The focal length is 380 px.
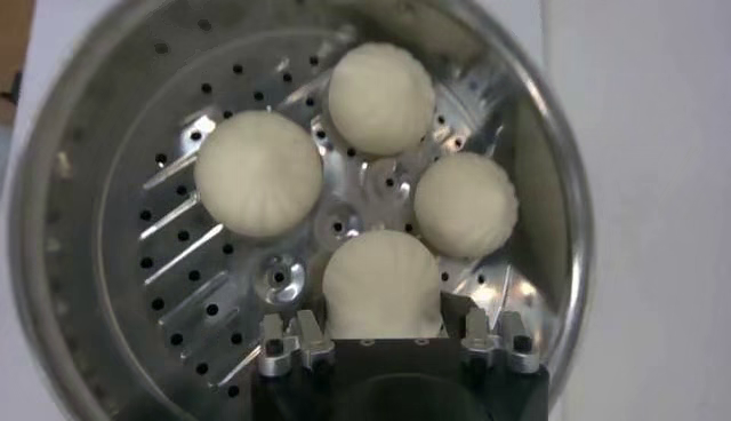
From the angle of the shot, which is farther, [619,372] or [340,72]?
[619,372]

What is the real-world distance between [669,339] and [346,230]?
348 millimetres

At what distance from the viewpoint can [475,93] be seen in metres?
0.277

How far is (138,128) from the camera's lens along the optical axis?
0.228m

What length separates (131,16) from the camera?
0.173 metres

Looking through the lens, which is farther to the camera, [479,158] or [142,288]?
[479,158]

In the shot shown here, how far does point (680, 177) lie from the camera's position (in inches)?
14.87

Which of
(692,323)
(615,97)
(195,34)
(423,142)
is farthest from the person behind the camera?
(615,97)

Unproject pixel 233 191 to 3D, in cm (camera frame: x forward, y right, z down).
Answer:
(20.3, -7.3, -1.4)

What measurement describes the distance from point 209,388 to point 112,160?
144 millimetres

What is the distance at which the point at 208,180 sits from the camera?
0.676 ft

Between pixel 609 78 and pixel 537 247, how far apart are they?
32.0cm

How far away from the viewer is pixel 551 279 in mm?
249

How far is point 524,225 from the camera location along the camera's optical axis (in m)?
0.273

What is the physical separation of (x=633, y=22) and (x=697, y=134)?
0.515ft

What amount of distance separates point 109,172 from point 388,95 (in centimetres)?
17.2

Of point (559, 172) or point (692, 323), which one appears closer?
point (559, 172)

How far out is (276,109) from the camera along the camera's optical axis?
0.258m

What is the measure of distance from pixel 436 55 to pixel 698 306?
13.93 inches

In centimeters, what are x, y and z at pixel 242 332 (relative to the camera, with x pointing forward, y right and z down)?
(23.0, -7.7, 7.0)

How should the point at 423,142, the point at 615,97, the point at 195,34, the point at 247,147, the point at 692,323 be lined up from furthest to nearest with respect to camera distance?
the point at 615,97, the point at 692,323, the point at 423,142, the point at 195,34, the point at 247,147

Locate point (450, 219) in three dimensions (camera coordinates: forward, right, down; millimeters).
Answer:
(243, 53, 1)

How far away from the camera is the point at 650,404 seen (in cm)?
36.4
